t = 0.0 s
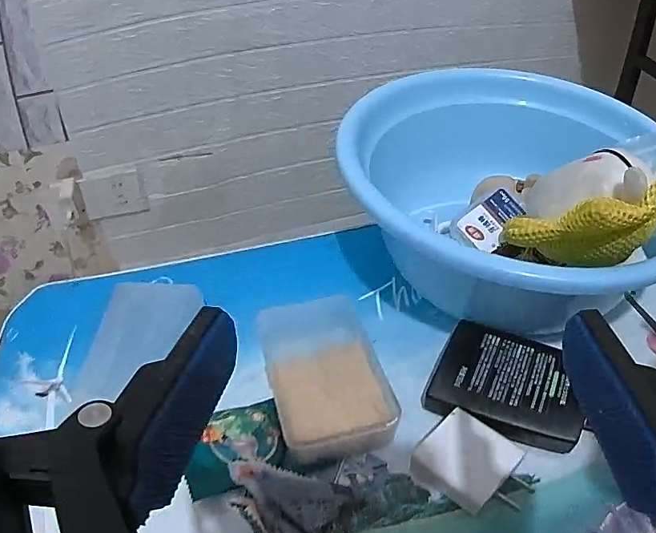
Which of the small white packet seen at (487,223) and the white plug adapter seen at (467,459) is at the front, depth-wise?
white plug adapter
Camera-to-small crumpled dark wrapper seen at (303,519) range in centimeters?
20
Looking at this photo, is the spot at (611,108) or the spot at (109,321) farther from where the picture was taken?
spot at (611,108)
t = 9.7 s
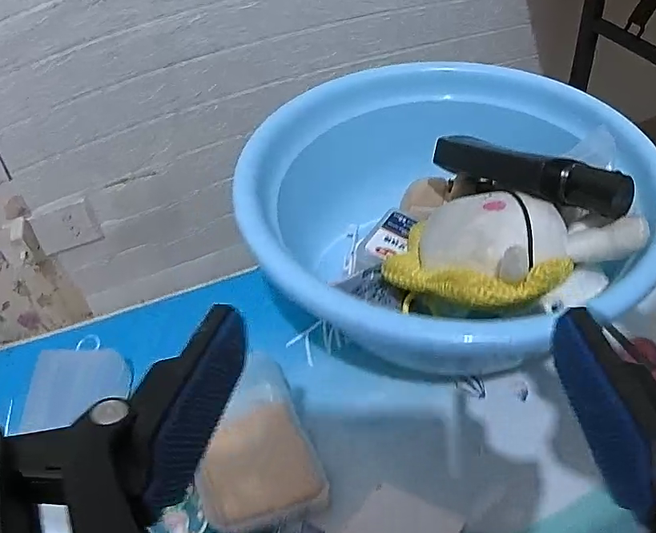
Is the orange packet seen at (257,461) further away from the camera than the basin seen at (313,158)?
no
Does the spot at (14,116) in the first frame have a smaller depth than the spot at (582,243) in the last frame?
no
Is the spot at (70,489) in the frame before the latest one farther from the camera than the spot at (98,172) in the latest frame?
no
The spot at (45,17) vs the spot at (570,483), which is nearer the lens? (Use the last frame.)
spot at (570,483)
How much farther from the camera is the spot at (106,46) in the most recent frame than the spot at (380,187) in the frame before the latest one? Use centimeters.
25
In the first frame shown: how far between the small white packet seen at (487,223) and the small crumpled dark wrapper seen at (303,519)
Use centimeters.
21
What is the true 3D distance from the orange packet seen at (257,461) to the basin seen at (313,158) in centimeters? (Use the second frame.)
20
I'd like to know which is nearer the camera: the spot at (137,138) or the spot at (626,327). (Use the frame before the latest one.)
spot at (626,327)
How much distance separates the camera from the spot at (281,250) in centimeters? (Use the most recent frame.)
22
